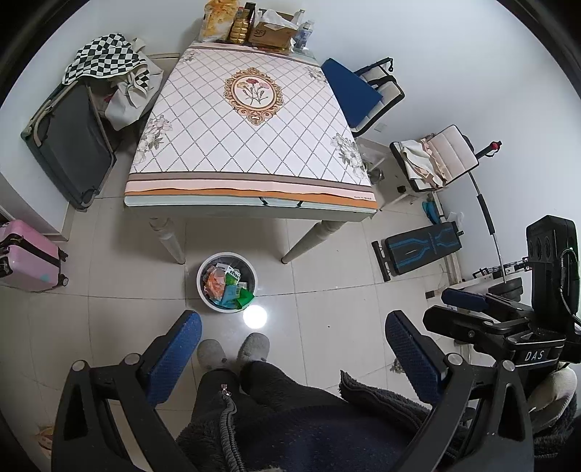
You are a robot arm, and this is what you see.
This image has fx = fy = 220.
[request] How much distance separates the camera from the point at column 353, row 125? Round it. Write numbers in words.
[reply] One hundred twenty-four centimetres
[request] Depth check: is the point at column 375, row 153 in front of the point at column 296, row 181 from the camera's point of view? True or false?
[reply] False
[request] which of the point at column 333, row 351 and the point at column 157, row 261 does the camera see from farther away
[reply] The point at column 333, row 351
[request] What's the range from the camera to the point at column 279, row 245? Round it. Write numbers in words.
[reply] One hundred twenty-nine centimetres
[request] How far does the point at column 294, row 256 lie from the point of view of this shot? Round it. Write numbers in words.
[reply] One hundred fourteen centimetres
